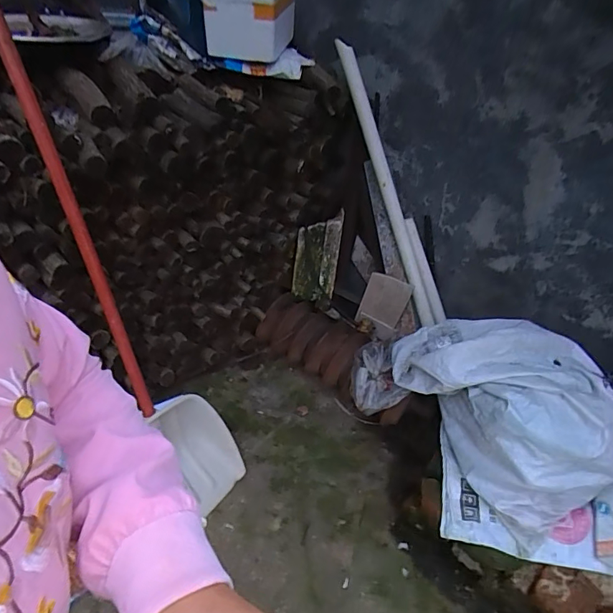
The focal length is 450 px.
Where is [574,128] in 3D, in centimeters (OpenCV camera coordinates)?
(68.9, -45.8, 114.5)

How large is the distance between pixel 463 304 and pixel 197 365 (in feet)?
3.52

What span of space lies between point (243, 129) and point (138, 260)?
0.49 meters

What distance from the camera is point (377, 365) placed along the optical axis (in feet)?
5.40

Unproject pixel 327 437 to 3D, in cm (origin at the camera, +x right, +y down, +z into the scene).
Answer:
(8.2, 51.5, 175.3)

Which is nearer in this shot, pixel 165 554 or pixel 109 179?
pixel 165 554

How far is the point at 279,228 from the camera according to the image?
1.69 m

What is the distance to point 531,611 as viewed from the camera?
118.3 cm

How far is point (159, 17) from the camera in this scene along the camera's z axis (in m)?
1.20

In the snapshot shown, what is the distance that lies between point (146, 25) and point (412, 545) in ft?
5.68

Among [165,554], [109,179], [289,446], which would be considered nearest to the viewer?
[165,554]

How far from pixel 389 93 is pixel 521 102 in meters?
0.40

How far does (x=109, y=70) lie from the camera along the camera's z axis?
1.10 meters

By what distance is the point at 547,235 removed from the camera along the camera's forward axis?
136.5cm

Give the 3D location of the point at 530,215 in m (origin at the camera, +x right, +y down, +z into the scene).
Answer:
(0.685, -0.279, 1.365)

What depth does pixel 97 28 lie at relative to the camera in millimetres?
1036

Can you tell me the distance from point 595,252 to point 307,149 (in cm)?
93.4

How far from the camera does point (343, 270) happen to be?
2.01 metres

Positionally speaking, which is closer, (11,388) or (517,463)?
(11,388)

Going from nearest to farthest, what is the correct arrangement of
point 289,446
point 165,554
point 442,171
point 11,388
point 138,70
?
point 11,388 → point 165,554 → point 138,70 → point 442,171 → point 289,446

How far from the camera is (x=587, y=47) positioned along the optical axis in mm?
987

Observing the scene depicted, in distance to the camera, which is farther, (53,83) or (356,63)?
(356,63)

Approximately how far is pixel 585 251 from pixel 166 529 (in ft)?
4.62
